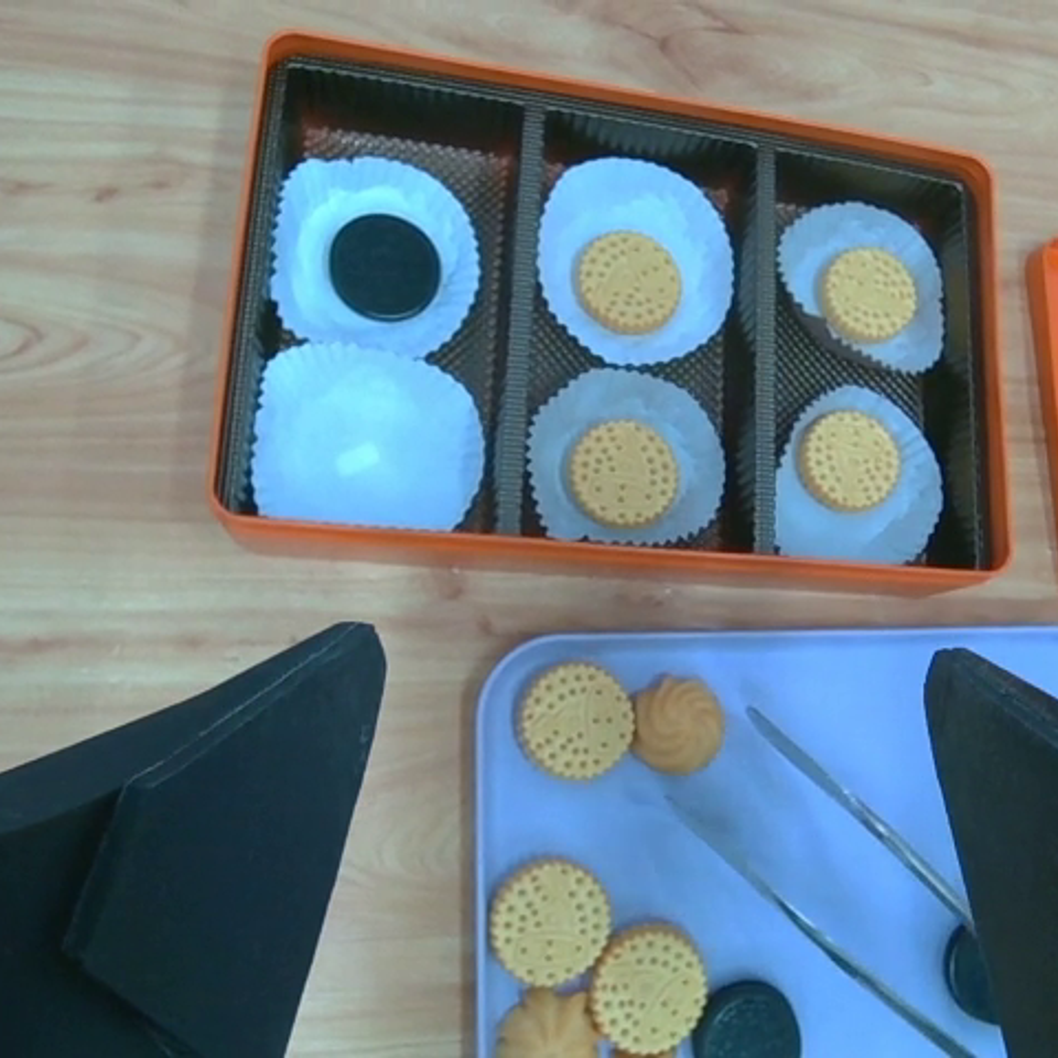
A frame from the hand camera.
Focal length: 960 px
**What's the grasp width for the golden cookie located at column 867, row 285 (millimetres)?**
47 mm

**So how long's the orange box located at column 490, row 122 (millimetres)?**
322 mm

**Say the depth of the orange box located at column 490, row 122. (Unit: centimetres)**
40.8 cm

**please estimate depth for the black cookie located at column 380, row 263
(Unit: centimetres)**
40.2 cm

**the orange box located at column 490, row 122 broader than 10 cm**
yes

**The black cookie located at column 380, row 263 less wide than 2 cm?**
no

